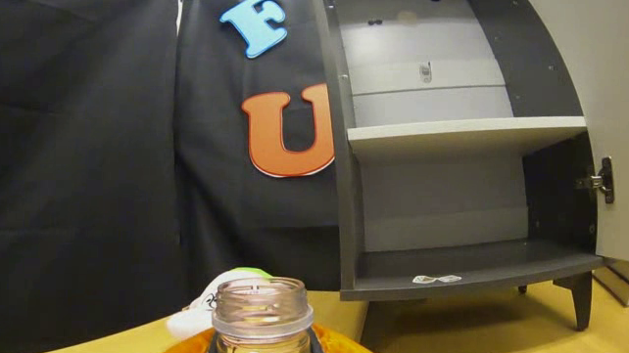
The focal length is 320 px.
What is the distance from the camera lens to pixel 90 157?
68.3 centimetres

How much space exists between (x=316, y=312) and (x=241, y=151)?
20.98 inches

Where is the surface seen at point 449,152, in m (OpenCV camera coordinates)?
(0.206, -0.043, 0.446)

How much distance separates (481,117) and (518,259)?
333 mm

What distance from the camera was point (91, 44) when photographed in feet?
2.22

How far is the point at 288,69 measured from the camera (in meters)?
0.88

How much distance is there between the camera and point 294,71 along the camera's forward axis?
869mm

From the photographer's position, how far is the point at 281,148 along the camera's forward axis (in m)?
0.83

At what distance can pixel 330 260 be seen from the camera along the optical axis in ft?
2.47

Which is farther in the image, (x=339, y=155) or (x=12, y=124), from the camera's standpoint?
(x=12, y=124)

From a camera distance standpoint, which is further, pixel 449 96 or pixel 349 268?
pixel 449 96

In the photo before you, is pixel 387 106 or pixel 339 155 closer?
pixel 339 155

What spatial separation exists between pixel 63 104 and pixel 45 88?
7.7cm

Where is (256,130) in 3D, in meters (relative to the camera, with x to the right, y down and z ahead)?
(-0.161, -0.148, 0.859)

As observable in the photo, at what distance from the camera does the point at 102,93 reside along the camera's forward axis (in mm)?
716

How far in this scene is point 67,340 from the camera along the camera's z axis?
0.54m

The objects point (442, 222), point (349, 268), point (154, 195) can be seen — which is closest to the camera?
point (349, 268)

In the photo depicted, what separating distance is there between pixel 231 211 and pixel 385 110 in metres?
0.52

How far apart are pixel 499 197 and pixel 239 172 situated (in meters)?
0.66

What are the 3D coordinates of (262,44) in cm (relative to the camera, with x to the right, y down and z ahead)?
(-15.6, -49.0, 92.6)

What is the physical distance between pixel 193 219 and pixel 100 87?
54.0 centimetres

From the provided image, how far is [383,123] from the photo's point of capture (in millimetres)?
606

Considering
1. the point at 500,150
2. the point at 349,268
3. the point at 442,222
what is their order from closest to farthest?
the point at 349,268
the point at 500,150
the point at 442,222
